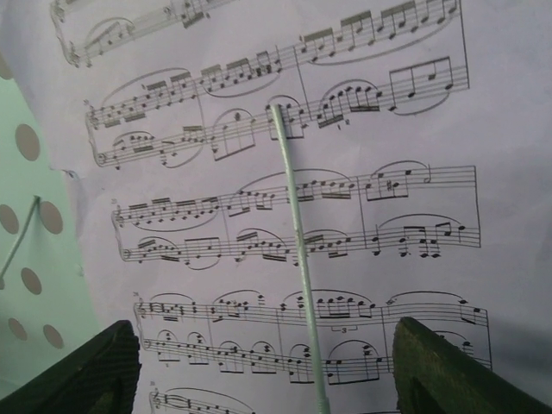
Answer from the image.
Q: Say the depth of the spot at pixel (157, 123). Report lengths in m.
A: Approximately 0.152m.
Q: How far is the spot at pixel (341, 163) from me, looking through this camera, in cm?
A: It's 12.5cm away.
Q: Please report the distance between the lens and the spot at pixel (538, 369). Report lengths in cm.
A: About 11.3cm from the camera.
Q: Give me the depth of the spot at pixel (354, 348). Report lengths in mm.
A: 135mm or so.
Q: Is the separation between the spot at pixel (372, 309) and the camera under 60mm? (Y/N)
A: N
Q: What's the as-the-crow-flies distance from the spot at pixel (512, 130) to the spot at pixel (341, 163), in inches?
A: Around 1.9in, point to point.
